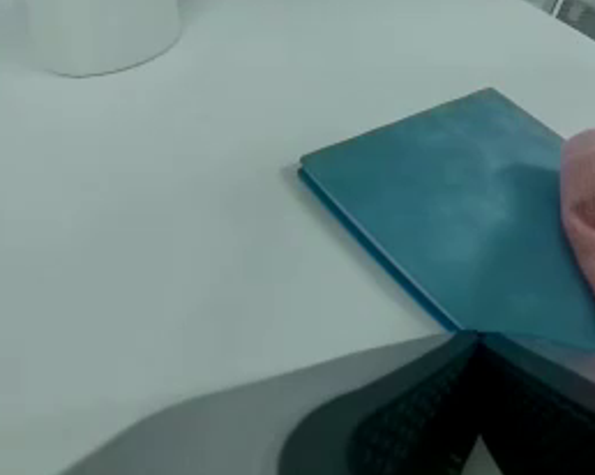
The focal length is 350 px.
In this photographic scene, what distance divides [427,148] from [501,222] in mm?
54

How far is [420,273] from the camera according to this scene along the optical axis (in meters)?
0.12

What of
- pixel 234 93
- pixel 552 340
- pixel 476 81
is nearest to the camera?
pixel 552 340

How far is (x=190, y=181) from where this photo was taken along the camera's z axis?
15.7 cm

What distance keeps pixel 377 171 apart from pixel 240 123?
2.94 inches

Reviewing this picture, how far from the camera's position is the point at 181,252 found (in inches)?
5.39

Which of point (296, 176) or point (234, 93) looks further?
point (234, 93)

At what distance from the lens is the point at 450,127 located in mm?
173

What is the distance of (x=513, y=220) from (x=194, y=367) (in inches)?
5.30

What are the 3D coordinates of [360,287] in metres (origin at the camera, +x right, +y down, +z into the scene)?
(0.022, 0.018, 0.128)

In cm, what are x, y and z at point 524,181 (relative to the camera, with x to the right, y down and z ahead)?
(11.3, -2.7, 14.9)

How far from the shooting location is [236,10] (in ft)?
0.87

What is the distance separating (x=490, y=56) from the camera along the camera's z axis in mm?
257

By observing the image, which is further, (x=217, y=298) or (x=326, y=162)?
(x=326, y=162)

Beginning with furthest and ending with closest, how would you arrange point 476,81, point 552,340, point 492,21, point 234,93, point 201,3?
point 492,21 > point 201,3 > point 476,81 > point 234,93 > point 552,340

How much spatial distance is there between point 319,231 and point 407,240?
0.04m

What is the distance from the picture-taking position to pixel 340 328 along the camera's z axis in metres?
0.12

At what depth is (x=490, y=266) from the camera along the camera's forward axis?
0.400 feet

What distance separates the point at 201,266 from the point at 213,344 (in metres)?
0.03

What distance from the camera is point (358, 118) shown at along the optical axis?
0.19 meters

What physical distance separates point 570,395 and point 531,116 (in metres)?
0.20

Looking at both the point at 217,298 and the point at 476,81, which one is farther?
the point at 476,81

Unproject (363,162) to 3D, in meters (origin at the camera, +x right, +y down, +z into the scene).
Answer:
(0.028, -0.034, 0.155)
